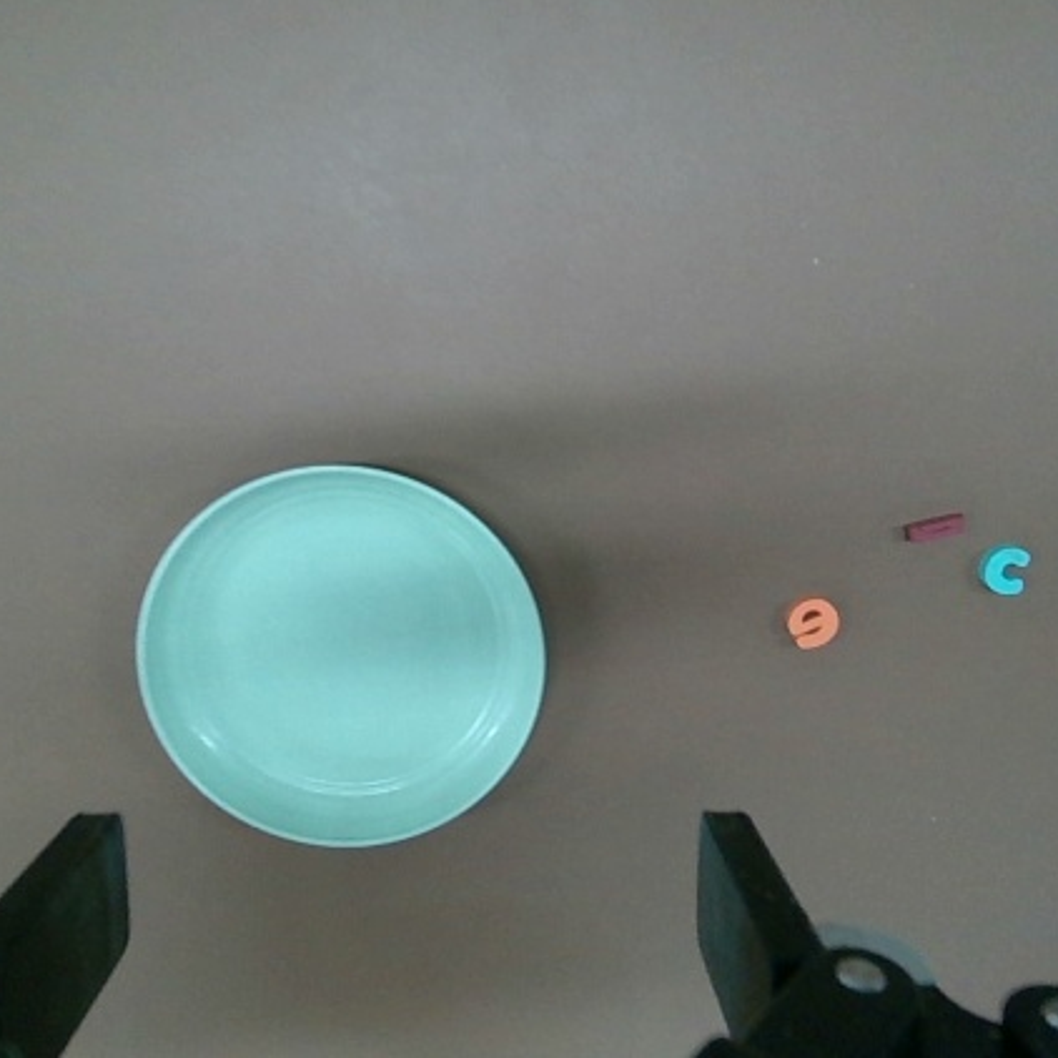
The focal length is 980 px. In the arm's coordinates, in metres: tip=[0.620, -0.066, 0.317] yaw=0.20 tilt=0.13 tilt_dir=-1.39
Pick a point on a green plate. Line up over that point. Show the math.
Green plate: pixel (344, 655)
Going straight down, the gripper lands at: (456, 453)
Offset right in the picture ~ -0.059 m
Offset up in the picture ~ -0.101 m
Picture right, in the arm's axes = (cos(yaw), sin(yaw)) = (cos(0.20), sin(0.20)) = (0.980, 0.199)
Picture up, in the arm's axes = (-sin(yaw), cos(yaw)) = (-0.199, 0.980)
Move = offset right * picture right + offset up * picture up = -0.059 * (0.980, 0.199) + (-0.101) * (-0.199, 0.980) = (-0.038, -0.111) m
Target = tip + move = (0.620, -0.066) + (-0.038, -0.111) = (0.582, -0.177) m
Distance to move = sqrt((-0.038)**2 + (-0.111)**2) = 0.117 m
Lined up before the move (within 0.02 m)? 0.117 >= 0.02, so no
